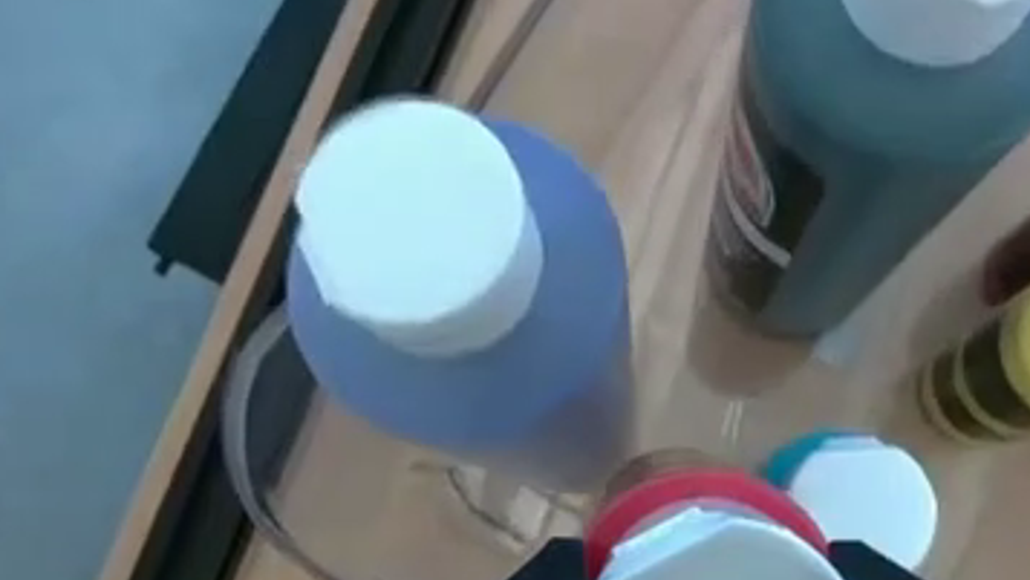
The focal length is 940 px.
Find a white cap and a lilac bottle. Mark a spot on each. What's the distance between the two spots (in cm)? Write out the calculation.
White cap: pixel (416, 223), depth ≈ 10.7 cm
Lilac bottle: pixel (454, 281), depth ≈ 10.8 cm
Offset across the image ≈ 0.8 cm
Depth offset = 10.8 − 10.7 = 0.1 cm
Straight-line distance = √(offset across the image² + depth offset²) = √(0.8² + 0.1²) = 0.8 cm
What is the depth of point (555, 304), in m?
0.131
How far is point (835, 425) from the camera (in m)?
0.268
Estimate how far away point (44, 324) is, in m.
1.148
